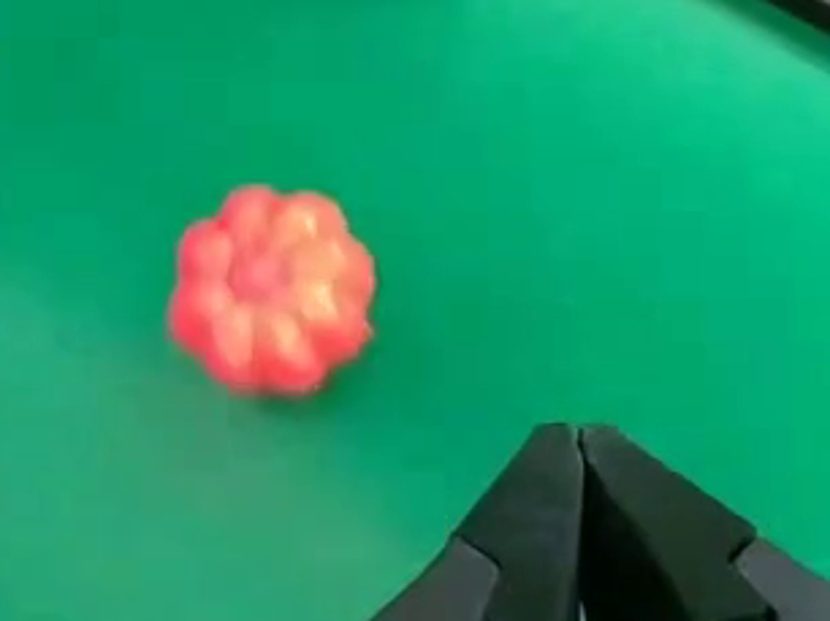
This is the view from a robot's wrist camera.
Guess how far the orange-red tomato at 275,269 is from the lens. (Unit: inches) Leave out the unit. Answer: 13.4
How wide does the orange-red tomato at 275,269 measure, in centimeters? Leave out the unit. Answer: 7.6
